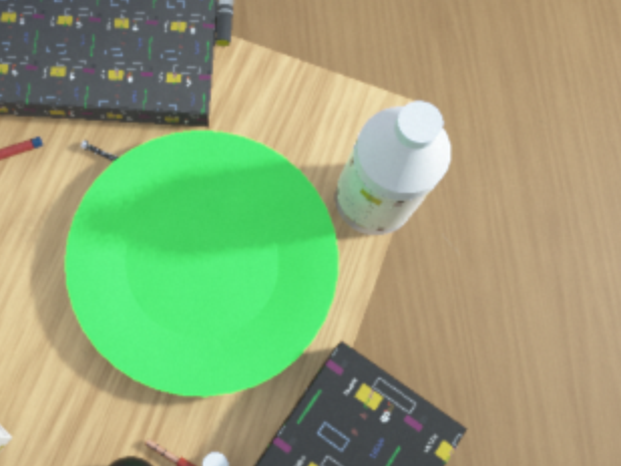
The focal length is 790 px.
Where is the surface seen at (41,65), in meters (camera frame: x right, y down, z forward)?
(-0.238, -0.148, 0.669)

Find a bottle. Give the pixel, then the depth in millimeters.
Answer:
(392, 167), 571 millimeters

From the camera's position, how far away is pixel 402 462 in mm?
604

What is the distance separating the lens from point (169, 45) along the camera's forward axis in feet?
2.259

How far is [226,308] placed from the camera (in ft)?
2.154

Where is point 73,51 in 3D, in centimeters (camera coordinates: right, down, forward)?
(-21.1, -16.2, 67.6)

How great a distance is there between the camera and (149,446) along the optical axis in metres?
0.616

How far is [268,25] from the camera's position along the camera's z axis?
74.1 centimetres

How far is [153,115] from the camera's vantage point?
0.680 m

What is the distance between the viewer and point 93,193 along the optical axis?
654 mm

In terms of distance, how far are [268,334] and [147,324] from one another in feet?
0.329

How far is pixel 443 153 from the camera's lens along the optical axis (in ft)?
1.911
